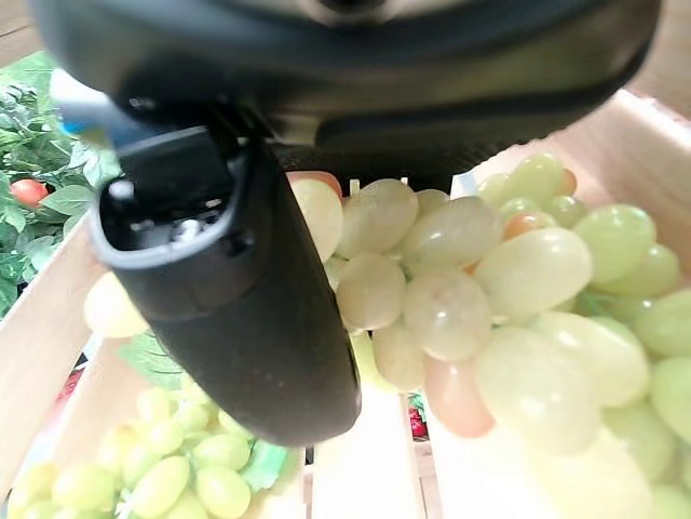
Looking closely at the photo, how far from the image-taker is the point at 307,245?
0.065 metres

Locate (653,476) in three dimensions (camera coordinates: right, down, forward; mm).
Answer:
(81, 55, 84)

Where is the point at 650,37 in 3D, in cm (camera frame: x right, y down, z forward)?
(4.4, -3.4, 4.6)

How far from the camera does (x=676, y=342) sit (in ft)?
0.303

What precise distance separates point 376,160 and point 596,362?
0.247 ft

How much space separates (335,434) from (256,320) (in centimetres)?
5.2

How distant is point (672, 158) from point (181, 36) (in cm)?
17.5

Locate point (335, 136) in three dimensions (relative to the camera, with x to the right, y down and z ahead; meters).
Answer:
(-0.002, -0.024, 0.058)

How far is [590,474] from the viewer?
0.077m

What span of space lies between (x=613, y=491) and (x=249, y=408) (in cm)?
8.8

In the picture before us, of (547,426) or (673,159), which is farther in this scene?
(673,159)

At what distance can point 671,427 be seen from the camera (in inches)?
3.38

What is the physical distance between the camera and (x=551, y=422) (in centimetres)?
6.9

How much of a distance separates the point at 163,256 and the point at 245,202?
15 millimetres

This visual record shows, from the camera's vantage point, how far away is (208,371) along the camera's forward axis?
6.6 centimetres

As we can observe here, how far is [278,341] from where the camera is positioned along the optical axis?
0.065 m

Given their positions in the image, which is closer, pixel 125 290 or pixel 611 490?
pixel 125 290

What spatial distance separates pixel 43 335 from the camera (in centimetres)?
27.7

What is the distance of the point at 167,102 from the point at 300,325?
4.4cm

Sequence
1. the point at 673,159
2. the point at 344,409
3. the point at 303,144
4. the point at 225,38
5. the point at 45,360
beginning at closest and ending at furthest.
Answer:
the point at 225,38 → the point at 303,144 → the point at 344,409 → the point at 673,159 → the point at 45,360

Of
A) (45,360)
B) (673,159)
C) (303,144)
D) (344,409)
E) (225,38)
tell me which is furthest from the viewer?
(45,360)

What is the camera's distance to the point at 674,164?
128 millimetres
